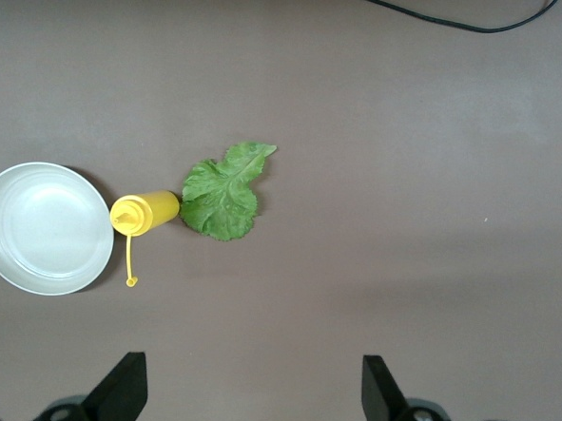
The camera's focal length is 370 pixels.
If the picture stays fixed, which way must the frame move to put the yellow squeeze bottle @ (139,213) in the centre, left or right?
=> Left.
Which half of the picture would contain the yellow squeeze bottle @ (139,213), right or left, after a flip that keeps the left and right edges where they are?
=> Left.
